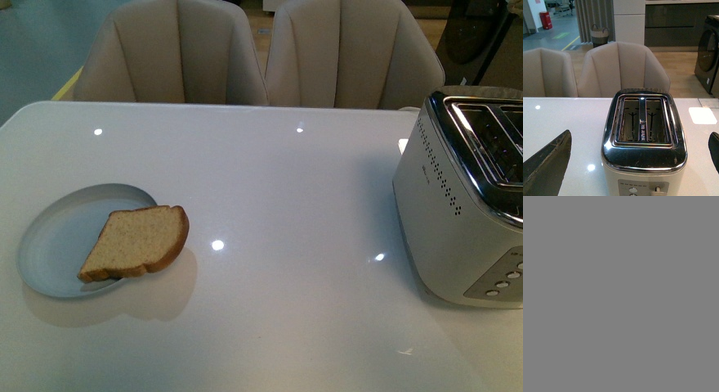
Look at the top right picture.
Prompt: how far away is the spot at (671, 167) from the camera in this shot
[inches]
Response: Somewhere near 10.0 inches.

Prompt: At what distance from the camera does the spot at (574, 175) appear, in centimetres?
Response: That's 45.2 centimetres.

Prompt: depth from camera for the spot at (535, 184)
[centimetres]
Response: About 6.7 centimetres from the camera.

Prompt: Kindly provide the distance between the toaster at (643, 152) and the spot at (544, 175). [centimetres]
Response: The distance is about 22.4 centimetres.

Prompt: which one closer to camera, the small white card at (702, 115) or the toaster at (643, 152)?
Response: Pretty sure it's the toaster.

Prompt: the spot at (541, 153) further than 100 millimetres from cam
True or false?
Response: false

